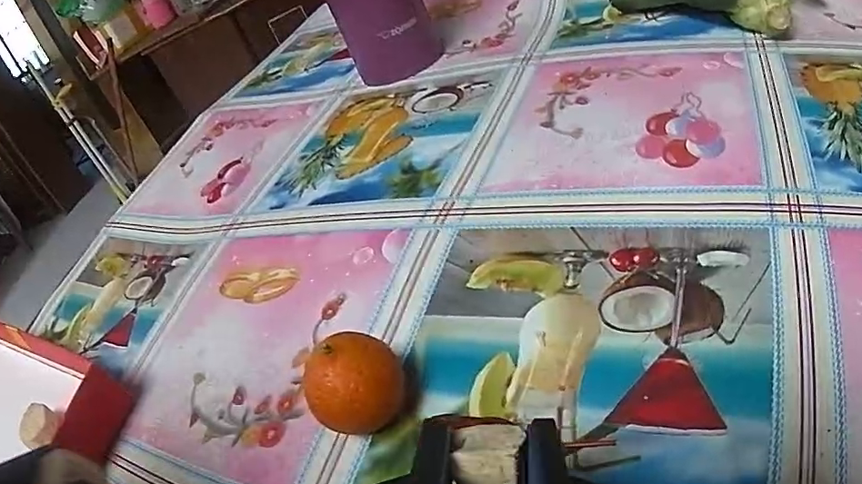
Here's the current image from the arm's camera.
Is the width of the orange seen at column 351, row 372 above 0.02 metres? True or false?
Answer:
true
